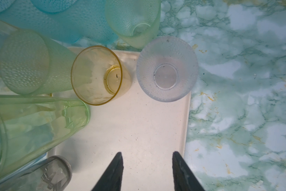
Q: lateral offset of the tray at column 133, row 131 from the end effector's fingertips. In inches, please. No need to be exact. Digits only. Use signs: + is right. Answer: -1
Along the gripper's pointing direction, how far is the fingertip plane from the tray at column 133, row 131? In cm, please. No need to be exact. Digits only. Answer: 11
